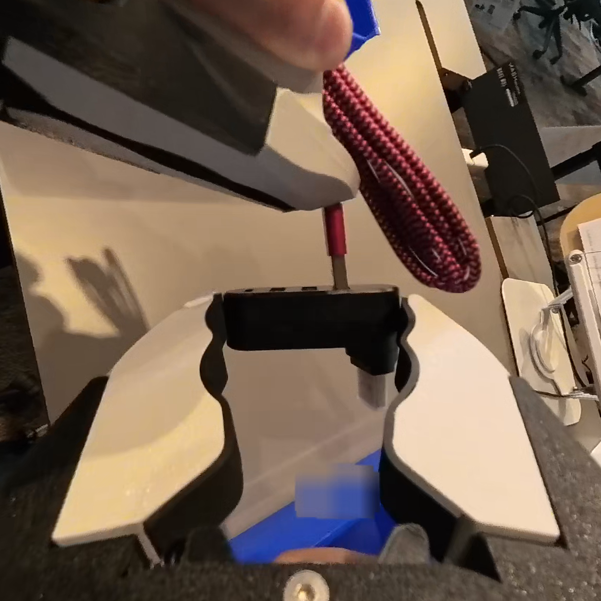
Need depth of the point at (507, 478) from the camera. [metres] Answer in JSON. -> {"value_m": 0.065}
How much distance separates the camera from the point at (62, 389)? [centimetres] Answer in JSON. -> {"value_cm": 24.7}
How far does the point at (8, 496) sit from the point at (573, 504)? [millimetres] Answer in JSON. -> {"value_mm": 94}
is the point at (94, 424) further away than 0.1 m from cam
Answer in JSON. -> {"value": false}
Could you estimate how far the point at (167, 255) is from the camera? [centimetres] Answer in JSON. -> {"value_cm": 30.9}
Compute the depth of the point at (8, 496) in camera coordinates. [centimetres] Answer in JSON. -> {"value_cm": 6.6}
